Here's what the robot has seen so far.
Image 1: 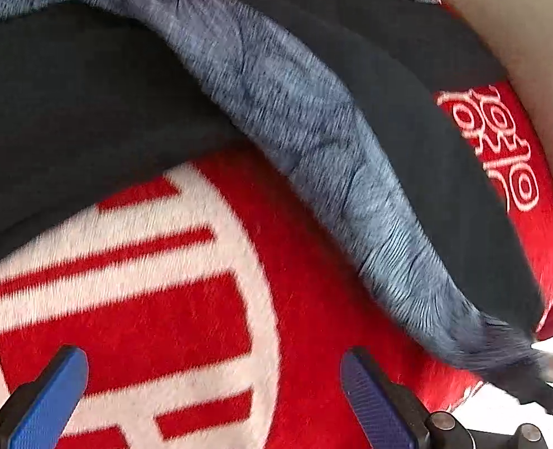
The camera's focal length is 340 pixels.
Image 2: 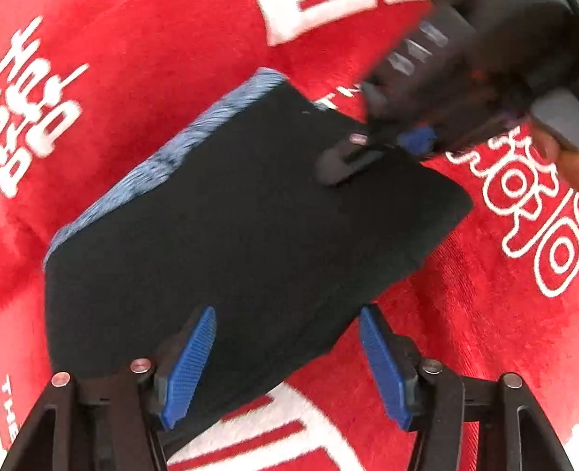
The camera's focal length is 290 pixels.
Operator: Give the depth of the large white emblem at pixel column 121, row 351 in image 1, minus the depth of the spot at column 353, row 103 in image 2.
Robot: -17cm.
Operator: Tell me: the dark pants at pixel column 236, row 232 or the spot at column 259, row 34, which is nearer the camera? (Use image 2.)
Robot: The dark pants at pixel column 236, row 232.
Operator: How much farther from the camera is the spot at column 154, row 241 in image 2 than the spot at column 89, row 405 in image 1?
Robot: 7cm.
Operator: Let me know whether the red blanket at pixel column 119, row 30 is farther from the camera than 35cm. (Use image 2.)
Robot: No.
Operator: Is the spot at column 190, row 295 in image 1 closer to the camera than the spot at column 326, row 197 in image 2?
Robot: Yes.
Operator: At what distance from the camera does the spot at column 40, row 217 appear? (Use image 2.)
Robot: 26cm.
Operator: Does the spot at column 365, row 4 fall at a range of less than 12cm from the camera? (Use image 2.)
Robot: No.
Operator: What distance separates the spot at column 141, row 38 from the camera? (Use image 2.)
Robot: 20cm.
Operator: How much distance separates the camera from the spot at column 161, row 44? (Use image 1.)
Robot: 16cm.
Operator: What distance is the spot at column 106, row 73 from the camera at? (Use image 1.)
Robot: 14cm.
